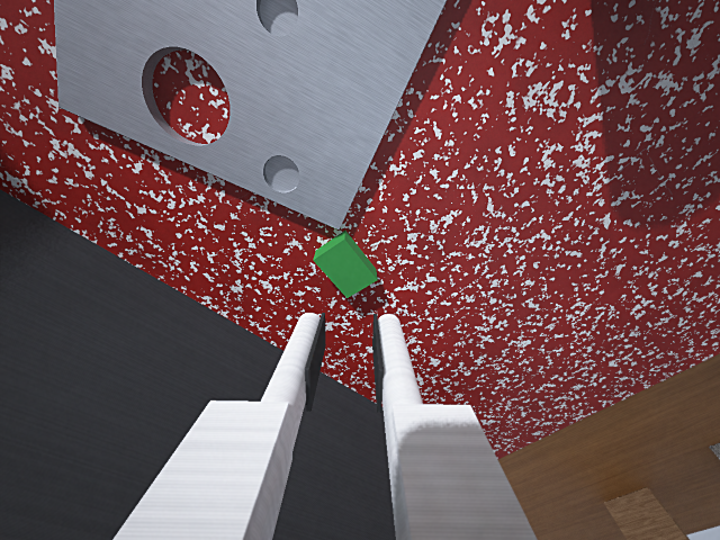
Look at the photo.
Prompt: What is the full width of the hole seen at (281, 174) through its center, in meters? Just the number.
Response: 0.025

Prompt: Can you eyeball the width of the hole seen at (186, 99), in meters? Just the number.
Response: 0.051

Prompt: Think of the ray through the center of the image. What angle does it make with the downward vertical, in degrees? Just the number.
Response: 30

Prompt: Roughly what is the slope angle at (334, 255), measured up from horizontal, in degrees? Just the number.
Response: 1

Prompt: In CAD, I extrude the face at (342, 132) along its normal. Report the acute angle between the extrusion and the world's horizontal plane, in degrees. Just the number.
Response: 90

